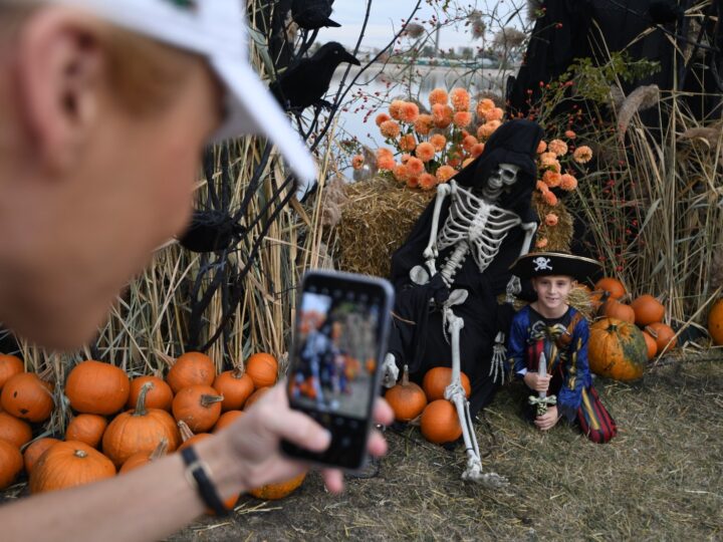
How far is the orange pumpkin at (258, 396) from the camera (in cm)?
328.1
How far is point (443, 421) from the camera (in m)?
3.516
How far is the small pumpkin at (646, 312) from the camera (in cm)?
483.2
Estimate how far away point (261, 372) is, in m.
3.404
